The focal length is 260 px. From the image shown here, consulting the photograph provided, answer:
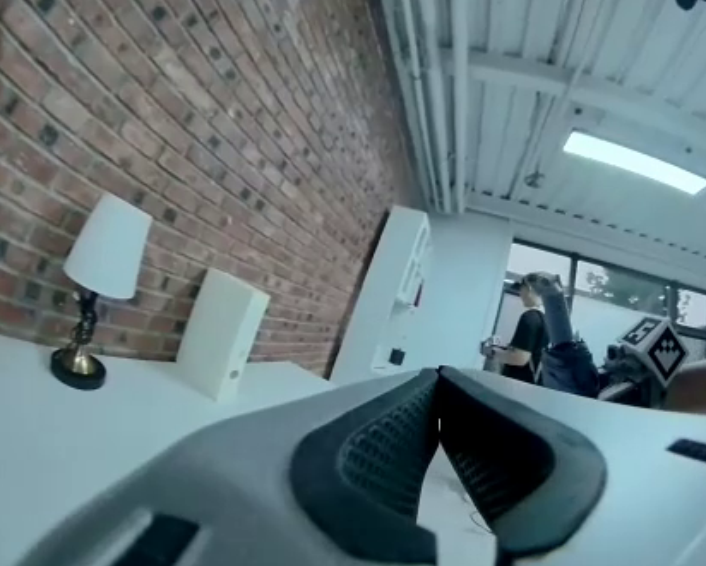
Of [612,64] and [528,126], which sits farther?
[528,126]

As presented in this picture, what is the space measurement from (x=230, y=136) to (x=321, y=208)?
0.593m

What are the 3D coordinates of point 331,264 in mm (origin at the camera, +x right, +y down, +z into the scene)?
(-125, -102, 1537)

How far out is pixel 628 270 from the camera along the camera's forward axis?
2.231 meters

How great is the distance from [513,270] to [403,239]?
6.478ft

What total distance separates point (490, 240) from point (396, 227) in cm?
166.7

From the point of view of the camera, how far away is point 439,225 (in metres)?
3.073

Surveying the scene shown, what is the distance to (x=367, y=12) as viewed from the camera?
2.927ft

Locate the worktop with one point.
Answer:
[28,436]

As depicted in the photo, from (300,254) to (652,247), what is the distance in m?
4.036

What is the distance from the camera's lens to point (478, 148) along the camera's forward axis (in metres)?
2.161

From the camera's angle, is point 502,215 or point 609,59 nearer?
point 609,59

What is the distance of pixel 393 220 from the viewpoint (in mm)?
1871

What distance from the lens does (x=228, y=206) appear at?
836 millimetres

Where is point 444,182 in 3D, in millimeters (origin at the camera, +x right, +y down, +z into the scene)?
(879, -995, 2320)

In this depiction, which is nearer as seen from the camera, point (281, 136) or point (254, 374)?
point (281, 136)

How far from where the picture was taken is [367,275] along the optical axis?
185.2 cm

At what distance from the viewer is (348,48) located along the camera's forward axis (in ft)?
3.061
